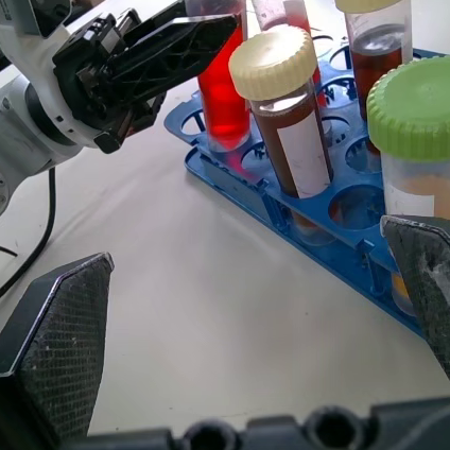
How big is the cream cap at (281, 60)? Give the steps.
Actual span ~ 3.4 cm
Edges: (232, 77), (313, 50)
Span in the image = sqrt((313 - 232)**2 + (77 - 50)**2) = 85 px
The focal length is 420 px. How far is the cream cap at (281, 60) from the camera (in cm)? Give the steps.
Depth = focal length * actual span / span in the image = 420 * 3.4 / 85 = 16.8 cm
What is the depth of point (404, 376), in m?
0.19
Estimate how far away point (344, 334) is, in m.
0.21
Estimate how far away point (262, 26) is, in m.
0.24
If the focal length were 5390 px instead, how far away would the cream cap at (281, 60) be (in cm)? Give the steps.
Depth = focal length * actual span / span in the image = 5390 * 3.4 / 85 = 215.6 cm
